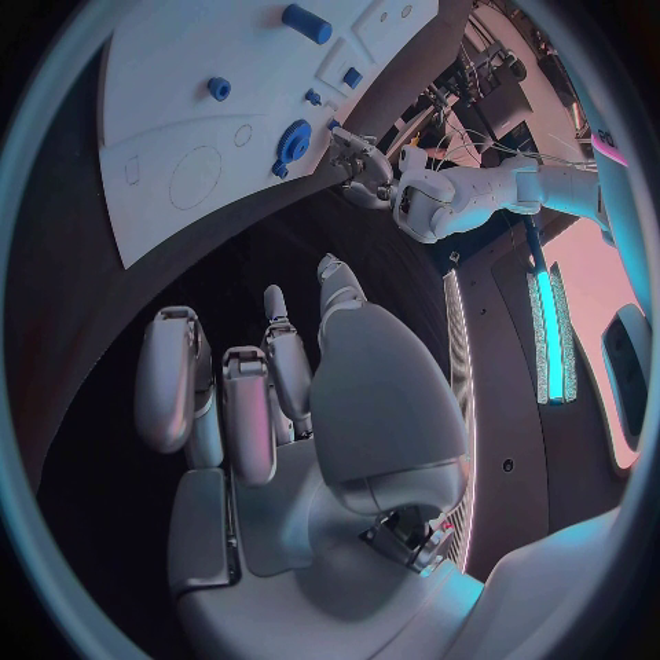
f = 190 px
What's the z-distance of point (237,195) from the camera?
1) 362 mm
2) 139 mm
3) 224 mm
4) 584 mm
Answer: 3)
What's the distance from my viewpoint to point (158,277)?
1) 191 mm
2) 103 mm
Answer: 1)
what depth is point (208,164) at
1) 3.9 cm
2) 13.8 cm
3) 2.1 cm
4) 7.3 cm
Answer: 2)
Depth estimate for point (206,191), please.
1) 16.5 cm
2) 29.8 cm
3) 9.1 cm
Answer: 1)
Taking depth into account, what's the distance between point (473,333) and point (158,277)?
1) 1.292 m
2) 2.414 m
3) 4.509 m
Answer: 2)
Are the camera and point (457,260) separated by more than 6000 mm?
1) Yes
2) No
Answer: 2)
